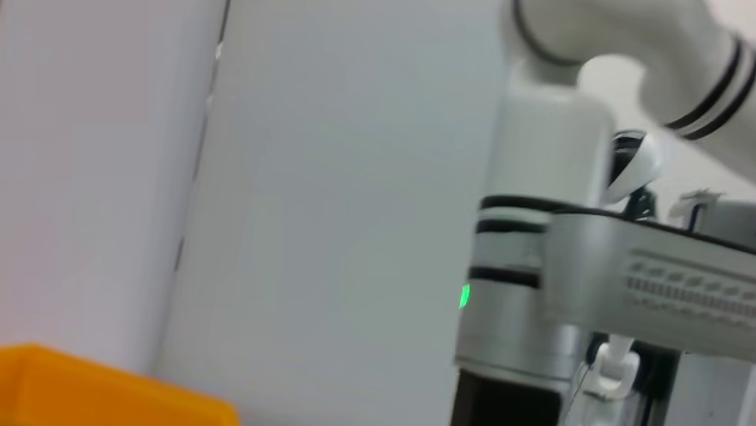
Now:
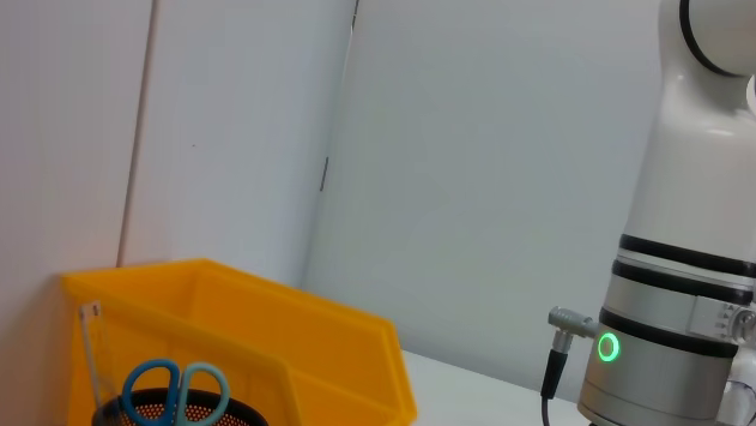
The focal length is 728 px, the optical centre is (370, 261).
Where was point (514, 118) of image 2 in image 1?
[366, 201]
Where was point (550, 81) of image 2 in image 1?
[397, 167]
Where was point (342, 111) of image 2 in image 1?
[197, 191]
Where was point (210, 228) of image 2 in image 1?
[45, 311]
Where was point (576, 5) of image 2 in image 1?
[419, 99]
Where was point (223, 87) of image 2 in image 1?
[62, 166]
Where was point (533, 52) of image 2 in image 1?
[381, 141]
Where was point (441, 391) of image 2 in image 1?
out of view
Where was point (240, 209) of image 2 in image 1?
[81, 291]
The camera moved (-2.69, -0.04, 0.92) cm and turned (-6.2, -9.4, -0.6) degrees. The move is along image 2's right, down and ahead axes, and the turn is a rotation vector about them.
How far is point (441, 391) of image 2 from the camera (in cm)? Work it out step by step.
Same point in image 1: out of view, so can't triangulate
Depth by eye ≈ 76.4 cm
